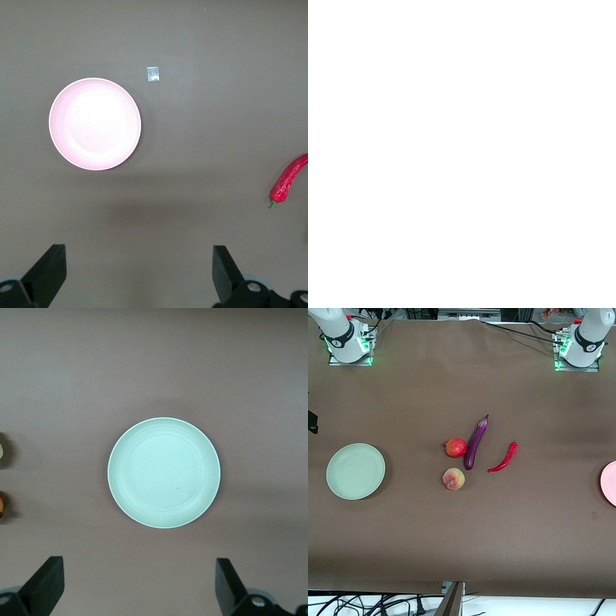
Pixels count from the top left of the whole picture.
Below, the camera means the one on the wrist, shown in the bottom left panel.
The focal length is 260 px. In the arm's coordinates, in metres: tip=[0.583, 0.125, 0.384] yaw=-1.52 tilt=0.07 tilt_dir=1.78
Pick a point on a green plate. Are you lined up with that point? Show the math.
Green plate: at (164, 472)
Going straight down, the gripper lands at: (164, 474)
Offset right in the image ≈ 0.001 m
Offset up in the image ≈ 0.004 m
Image right, in the arm's axes = (cos(yaw), sin(yaw)) = (cos(-1.52), sin(-1.52)) = (0.051, -0.999)
Image up, in the arm's axes = (-sin(yaw), cos(yaw)) = (0.999, 0.051)
Move = offset right * image right + offset up * image up = 0.001 * (0.051, -0.999) + 0.004 * (0.999, 0.051) = (0.004, -0.001) m
Target = tip + move = (0.583, 0.125) + (0.004, -0.001) = (0.587, 0.124) m
Distance to move = sqrt(0.004^2 + (-0.001)^2) = 0.004 m
Lined up (within 0.02 m)? 0.004 < 0.02, so yes
